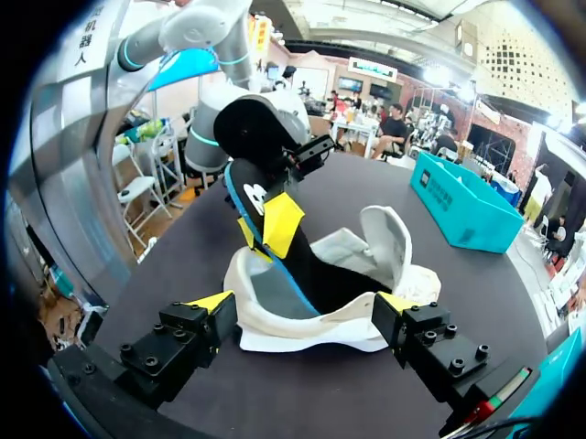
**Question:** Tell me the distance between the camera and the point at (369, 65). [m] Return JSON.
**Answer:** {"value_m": 4.21}

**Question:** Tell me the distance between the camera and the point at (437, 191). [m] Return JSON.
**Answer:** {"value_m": 0.47}

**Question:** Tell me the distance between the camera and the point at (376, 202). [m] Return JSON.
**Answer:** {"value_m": 0.50}

